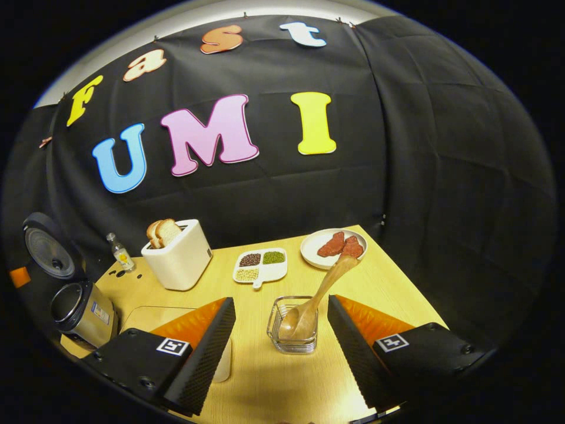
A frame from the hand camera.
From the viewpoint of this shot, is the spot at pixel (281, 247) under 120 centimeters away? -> Yes
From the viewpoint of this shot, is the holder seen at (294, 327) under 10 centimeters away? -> No
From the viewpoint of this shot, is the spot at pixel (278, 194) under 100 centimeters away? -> Yes
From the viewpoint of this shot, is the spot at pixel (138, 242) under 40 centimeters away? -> No
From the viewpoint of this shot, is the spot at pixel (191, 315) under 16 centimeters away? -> Yes
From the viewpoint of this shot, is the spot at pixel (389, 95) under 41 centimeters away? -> No
